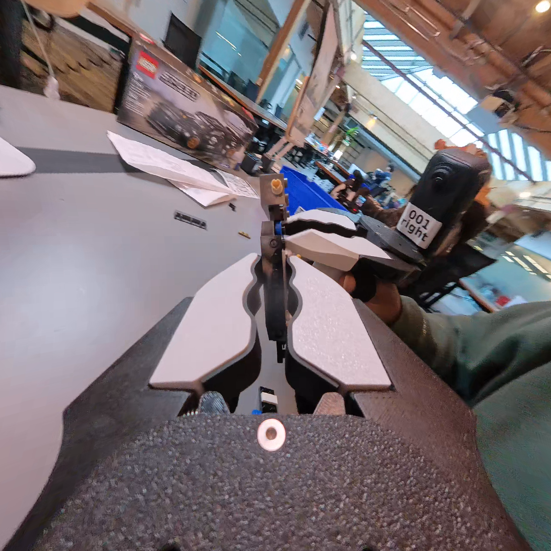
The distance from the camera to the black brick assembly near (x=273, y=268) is 4.7 inches.
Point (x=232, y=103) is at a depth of 20.5 inches.
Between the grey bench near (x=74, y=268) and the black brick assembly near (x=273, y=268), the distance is 7.6 inches.
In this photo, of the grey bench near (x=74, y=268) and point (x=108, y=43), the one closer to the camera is the grey bench near (x=74, y=268).
